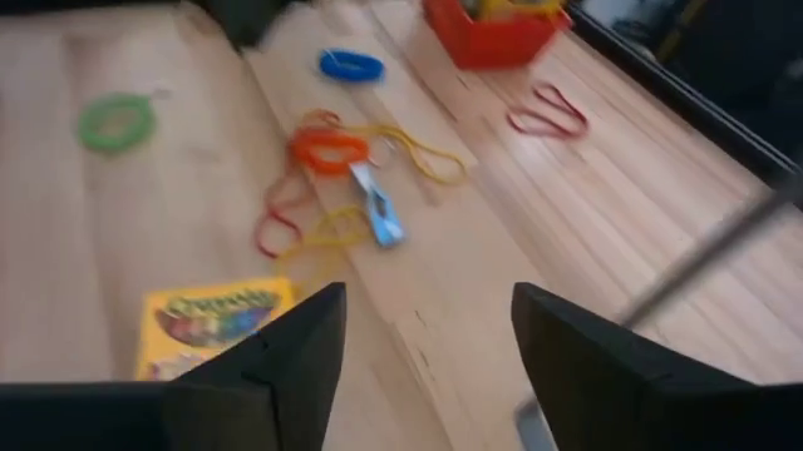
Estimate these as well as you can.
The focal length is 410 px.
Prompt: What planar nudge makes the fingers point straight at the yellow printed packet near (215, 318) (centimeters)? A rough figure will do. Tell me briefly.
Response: 10 centimeters to the left and 6 centimeters down, then it's aligned.

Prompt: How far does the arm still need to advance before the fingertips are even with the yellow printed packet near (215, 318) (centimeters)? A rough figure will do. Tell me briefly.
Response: Looks like 8 centimeters.

